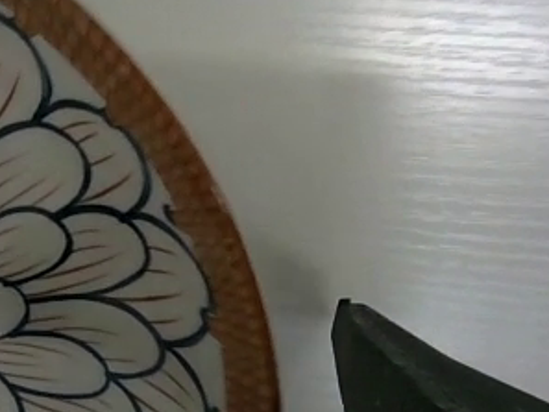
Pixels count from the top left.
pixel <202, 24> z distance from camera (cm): 14.2
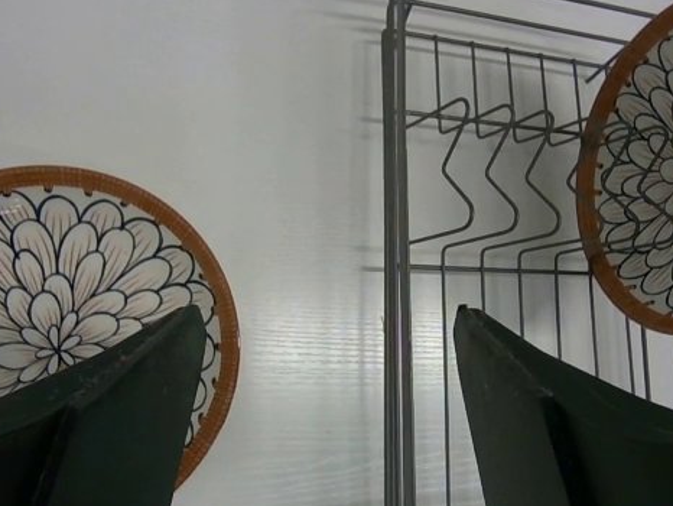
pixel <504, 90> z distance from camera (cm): 44.6
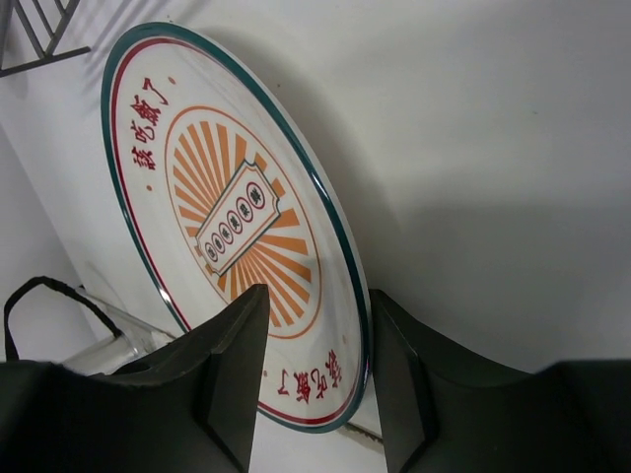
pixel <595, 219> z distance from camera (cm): 8.5
